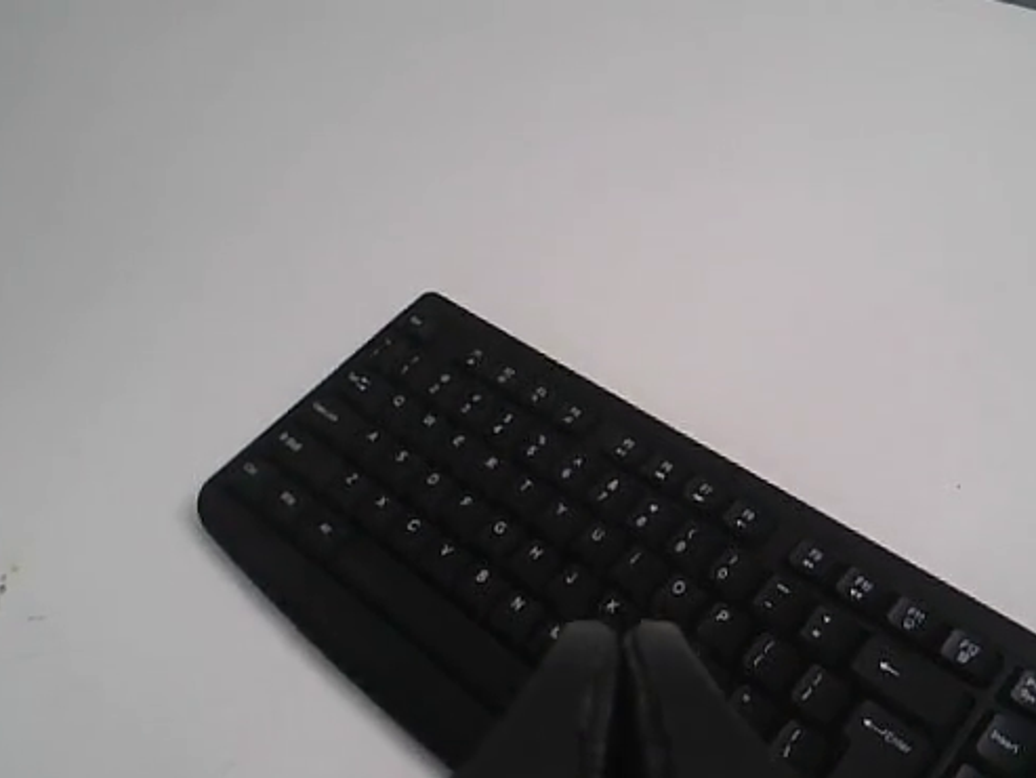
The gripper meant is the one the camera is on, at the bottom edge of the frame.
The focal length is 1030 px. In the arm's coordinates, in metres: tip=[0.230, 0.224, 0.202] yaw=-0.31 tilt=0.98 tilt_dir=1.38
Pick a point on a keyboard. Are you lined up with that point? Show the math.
Keyboard: at (461, 499)
Where the gripper would land if it went straight down: below the image
Offset right in the image ≈ -0.090 m
Offset up in the image ≈ 0.176 m
Image right, in the arm's axes = (cos(yaw), sin(yaw)) = (cos(-0.31), sin(-0.31)) = (0.952, -0.305)
Image up, in the arm's axes = (-sin(yaw), cos(yaw)) = (0.305, 0.952)
Move = offset right × image right + offset up × image up = -0.090 × (0.952, -0.305) + 0.176 × (0.305, 0.952) = (-0.032, 0.195) m
Goal = tip + move = (0.230, 0.224) + (-0.032, 0.195) = (0.198, 0.419) m
Distance to move = √((-0.032)² + 0.195²) = 0.198 m
Lined up (within 0.02 m)? 0.198 ≥ 0.02, so no
